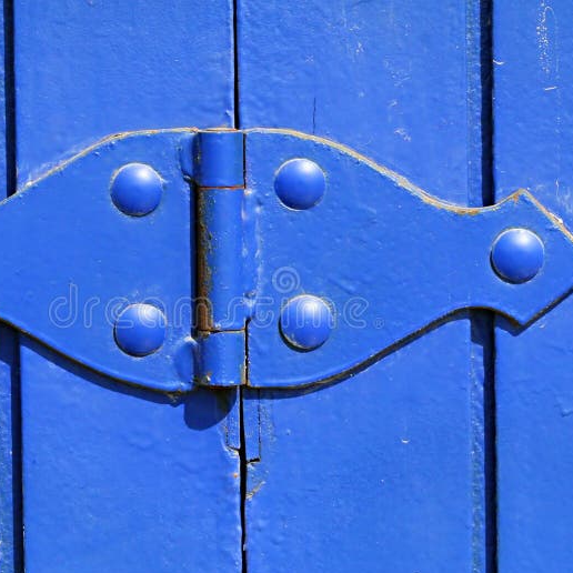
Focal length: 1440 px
[request] How distant is the round rivet head at x=516, y=255 from the metal hinge plate at x=218, y=257? Use a full sentence.
[reply] Measured point to point, the metal hinge plate at x=218, y=257 and the round rivet head at x=516, y=255 are 3.3in apart.
[request] Please tell me the depth of the round rivet head at x=516, y=255 as seen from the camera. Use a full sentence.
[reply] Looking through the camera, the round rivet head at x=516, y=255 is about 15.8in away.
[request] Camera-to-hinge barrel range? Use a full sentence.
[reply] Looking through the camera, the hinge barrel is about 15.3in away.
[request] i need the depth for the metal hinge plate
Use a full sentence.
[reply] In this image, the depth of the metal hinge plate is roughly 15.3in.
[request] camera to the point at x=251, y=490 distance pls
Use a full sentence.
[reply] Seen from the camera, the point at x=251, y=490 lies at a depth of 16.0in.
[request] I want to know how far the point at x=515, y=245 is from the camera. Tell me briefly.
[reply] The point at x=515, y=245 appears at a camera distance of 15.8in.
[request] The point at x=23, y=434 closer than 7in to the lens?
[reply] Nope.
